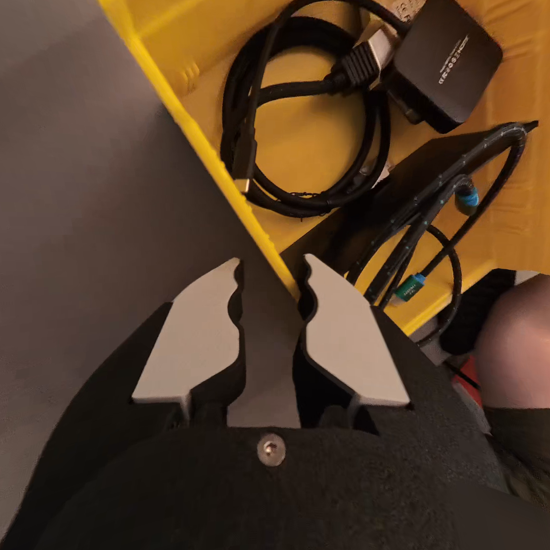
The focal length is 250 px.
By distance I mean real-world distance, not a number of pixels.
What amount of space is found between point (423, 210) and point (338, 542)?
0.129 metres

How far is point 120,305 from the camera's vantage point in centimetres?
19.1

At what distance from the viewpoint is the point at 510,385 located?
13.19 inches

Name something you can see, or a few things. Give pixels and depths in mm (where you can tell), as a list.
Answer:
- black braided HDMI cable (301, 201)
- black HDMI switch (448, 58): 151 mm
- grey-shelled plug (367, 56): 155 mm
- black divider panel (403, 173)
- grey tabletop (75, 205): 158 mm
- crate (183, 61): 119 mm

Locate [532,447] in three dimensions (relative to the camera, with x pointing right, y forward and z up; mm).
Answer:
(333, 320, -224)

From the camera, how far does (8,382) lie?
18.3 centimetres

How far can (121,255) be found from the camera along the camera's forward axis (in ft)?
0.586

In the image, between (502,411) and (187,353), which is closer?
(187,353)

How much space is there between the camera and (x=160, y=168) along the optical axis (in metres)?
0.167

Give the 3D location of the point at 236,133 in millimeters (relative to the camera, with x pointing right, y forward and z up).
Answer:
(-23, 146, 83)

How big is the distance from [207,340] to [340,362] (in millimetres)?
41

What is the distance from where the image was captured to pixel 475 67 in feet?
0.505

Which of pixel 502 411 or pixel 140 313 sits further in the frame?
pixel 502 411

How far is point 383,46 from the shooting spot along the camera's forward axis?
0.512 ft

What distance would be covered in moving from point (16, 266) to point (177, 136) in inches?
5.25

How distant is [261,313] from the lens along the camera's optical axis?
24.3 cm

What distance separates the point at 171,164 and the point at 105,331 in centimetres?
13.8

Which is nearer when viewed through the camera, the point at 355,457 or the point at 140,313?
the point at 355,457
